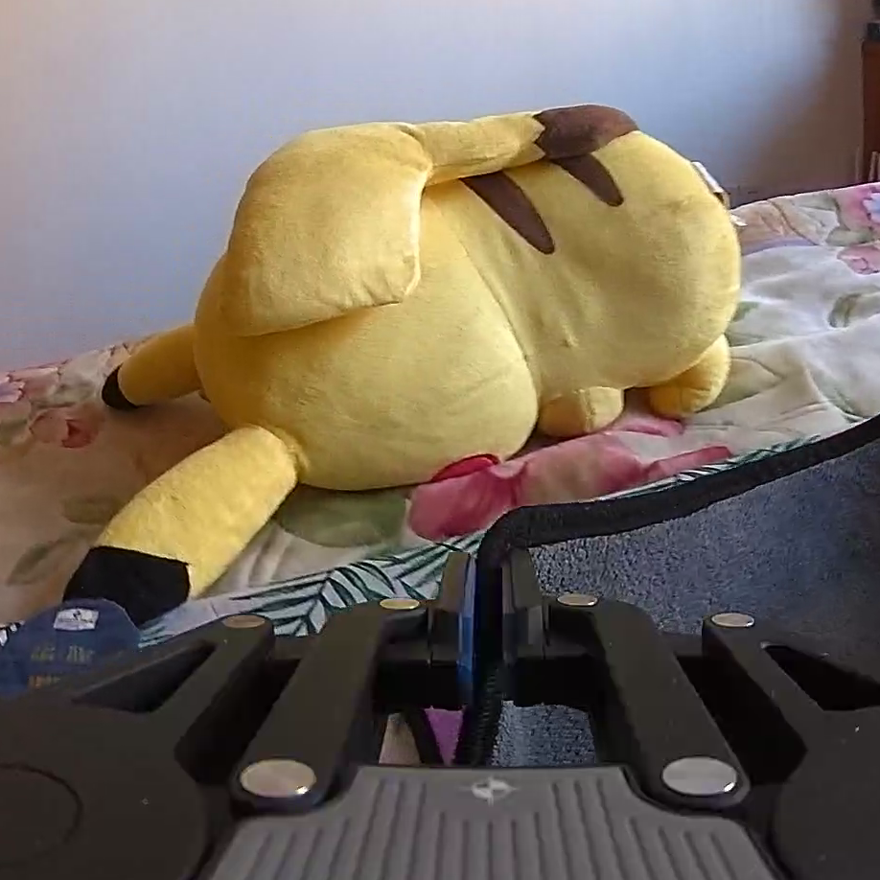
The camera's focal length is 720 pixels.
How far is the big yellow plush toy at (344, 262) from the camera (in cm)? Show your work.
True size ≈ 22.7 cm
Edges: (297, 137), (426, 480)
Apparent size = sqrt((426 - 297)^2 + (480 - 137)^2) = 366 px
Distance from the camera = focal length * true size / apparent size = 720 * 22.7 / 366 = 44.7 cm
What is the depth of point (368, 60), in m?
1.274
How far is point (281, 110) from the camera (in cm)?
127.3
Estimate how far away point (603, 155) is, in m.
0.467
